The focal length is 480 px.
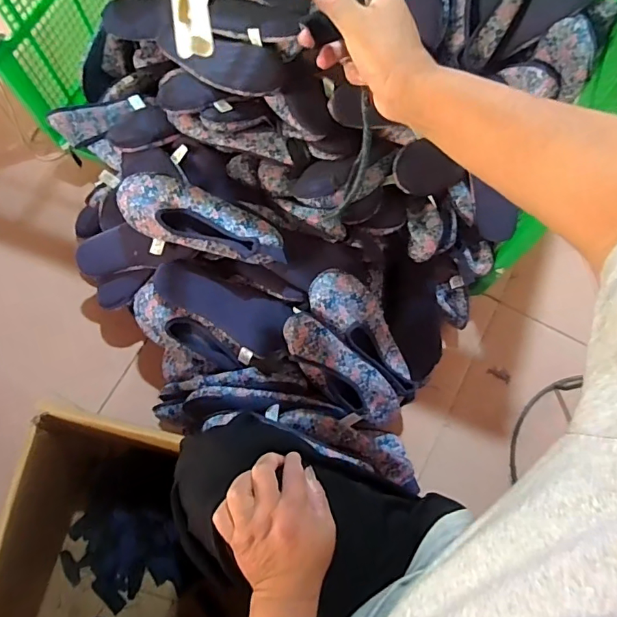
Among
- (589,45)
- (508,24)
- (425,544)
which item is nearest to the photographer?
(425,544)

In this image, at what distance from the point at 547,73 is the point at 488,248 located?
28.8cm

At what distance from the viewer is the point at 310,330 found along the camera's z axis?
0.754m

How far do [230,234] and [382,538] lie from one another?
0.469 meters

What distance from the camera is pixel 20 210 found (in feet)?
3.481

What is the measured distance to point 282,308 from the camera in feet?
2.647

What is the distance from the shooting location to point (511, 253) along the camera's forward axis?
2.835 feet

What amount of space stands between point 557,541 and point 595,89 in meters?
0.644

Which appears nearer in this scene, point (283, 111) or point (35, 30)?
point (283, 111)

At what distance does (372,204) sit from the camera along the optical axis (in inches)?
32.05

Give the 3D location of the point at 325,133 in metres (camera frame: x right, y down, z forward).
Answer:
(0.030, -0.297, 0.822)

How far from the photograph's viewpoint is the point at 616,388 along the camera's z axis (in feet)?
0.931

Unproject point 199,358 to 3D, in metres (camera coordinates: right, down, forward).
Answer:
(-0.190, 0.086, 0.839)

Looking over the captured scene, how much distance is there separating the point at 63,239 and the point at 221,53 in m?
0.570

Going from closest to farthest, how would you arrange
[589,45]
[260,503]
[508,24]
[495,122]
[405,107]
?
[495,122] < [405,107] < [260,503] < [589,45] < [508,24]

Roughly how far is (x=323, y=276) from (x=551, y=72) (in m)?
0.468

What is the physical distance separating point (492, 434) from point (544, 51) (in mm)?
653

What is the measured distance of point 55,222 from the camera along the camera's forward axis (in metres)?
1.078

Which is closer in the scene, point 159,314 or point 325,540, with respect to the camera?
point 325,540

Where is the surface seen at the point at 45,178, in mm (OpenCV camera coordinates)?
(-603, -299, 1107)

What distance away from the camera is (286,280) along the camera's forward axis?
0.785 m

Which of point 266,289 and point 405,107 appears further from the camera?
point 266,289

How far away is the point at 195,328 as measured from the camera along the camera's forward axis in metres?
0.819
